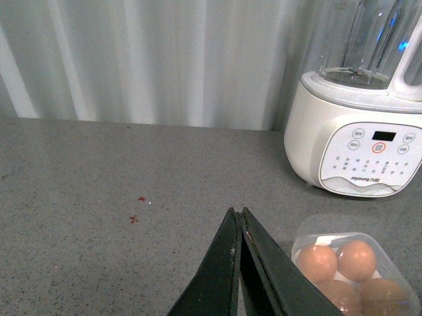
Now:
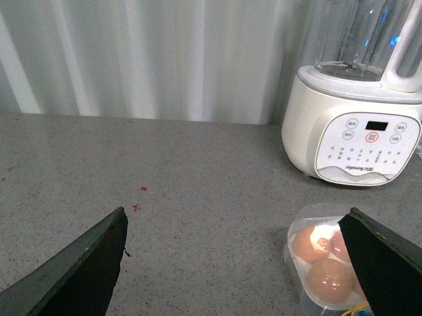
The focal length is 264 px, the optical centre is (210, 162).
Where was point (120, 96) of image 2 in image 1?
[118, 101]
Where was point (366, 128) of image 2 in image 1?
[373, 138]
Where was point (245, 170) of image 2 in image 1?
[246, 179]
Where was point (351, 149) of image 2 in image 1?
[357, 160]
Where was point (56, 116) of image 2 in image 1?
[53, 120]
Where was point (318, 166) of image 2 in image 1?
[322, 177]
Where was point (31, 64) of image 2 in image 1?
[27, 67]
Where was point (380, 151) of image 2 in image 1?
[387, 162]
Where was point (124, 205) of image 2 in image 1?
[121, 216]
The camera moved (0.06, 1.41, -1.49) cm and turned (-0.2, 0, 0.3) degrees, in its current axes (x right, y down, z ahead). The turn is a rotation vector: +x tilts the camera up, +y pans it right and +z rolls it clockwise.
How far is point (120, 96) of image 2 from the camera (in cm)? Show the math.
Match in image 1: (118, 101)
Lens distortion: small
Without the rotation = (118, 101) rotated by (0.2, 0, -0.3) degrees = (118, 101)
Shift in y = 101 - 96 = 5 px, too small to triangulate
Depth by eye ≈ 64.7 cm
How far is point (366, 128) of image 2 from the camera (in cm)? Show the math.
Match in image 1: (373, 138)
Lens distortion: small
Without the rotation = (373, 138) rotated by (0.2, 0, -0.3) degrees = (373, 136)
Shift in y = 136 - 128 = 8 px, too small to triangulate
Depth by eye ≈ 38.5 cm
